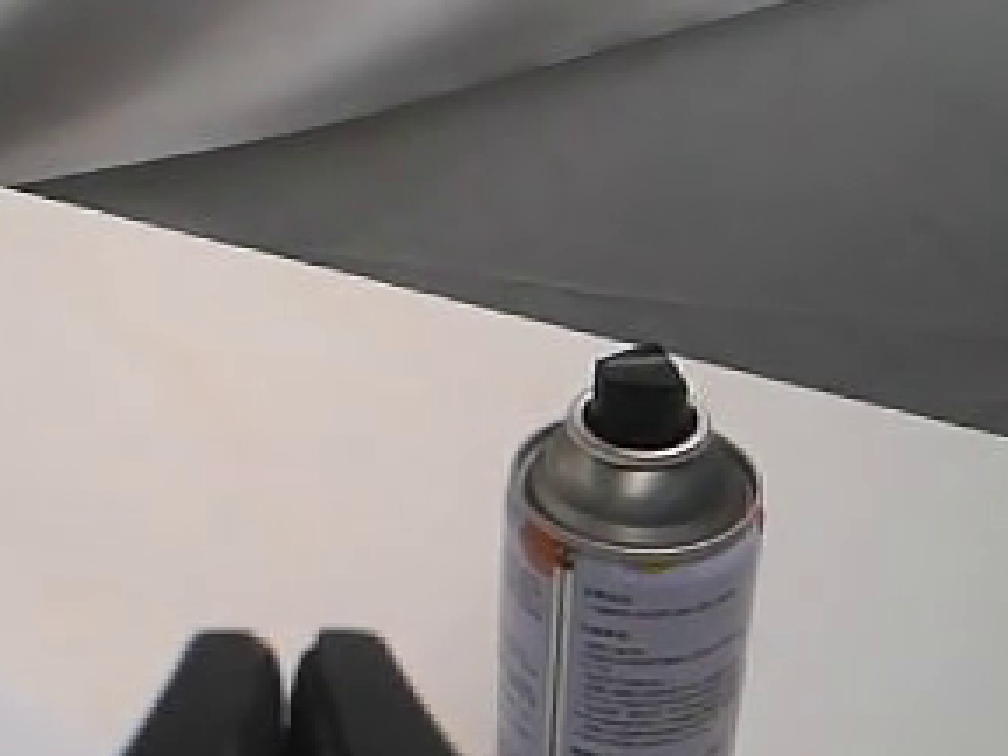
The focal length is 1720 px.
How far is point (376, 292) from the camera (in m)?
0.798
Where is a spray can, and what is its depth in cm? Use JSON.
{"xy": [624, 684], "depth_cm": 41.9}
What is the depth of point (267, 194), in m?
1.187
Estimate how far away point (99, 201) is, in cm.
124.3
